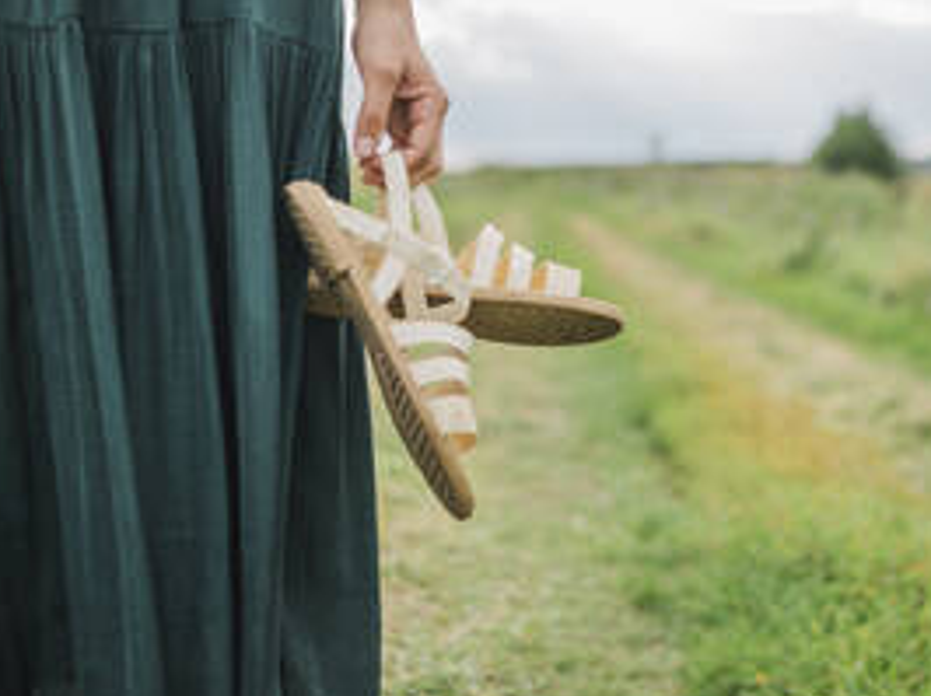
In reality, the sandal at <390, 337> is 0.076 m wide.
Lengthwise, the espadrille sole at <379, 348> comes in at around 0.240 m.
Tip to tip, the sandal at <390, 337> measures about 0.245 m.
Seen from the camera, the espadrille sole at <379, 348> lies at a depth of 0.927 m.
